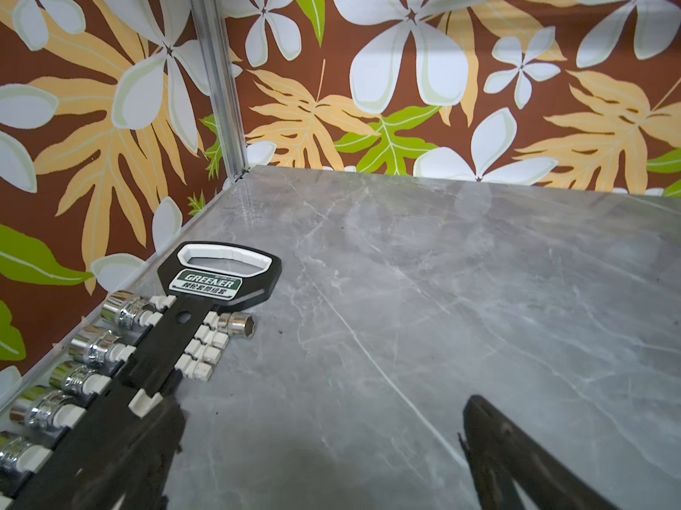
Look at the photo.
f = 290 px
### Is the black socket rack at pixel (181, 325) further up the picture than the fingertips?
Yes

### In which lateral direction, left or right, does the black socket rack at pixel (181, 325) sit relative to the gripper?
Left

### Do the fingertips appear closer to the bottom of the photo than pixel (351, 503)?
No

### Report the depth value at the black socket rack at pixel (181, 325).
25.9 centimetres

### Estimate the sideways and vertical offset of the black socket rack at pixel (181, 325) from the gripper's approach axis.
Left by 12.6 centimetres and down by 8.4 centimetres

